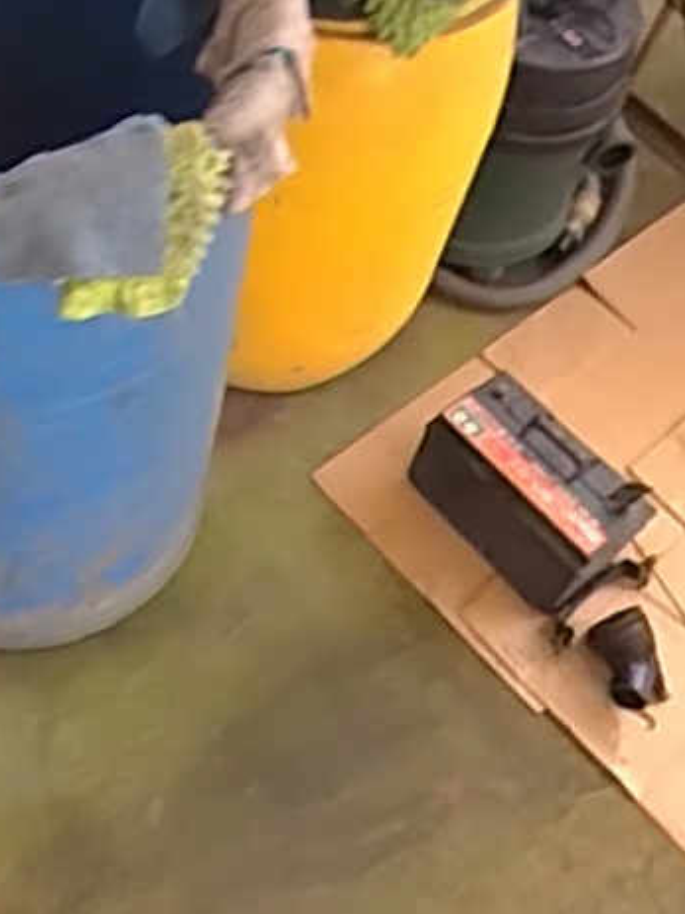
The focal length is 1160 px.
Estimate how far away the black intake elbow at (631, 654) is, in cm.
164.9
